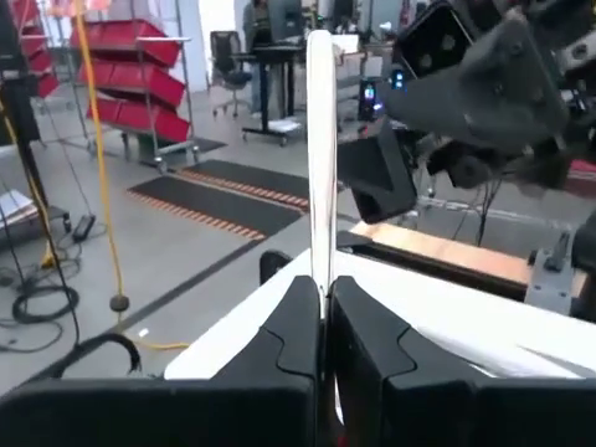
the point at (189, 199) distance from viewpoint	3.05 m
the point at (164, 138) z-depth	3.63 m
the point at (158, 144) z distance from camera	3.75 m
the point at (189, 137) camera depth	3.85 m
the point at (216, 181) distance to camera	3.37 m
depth to the point at (170, 94)	3.48 m
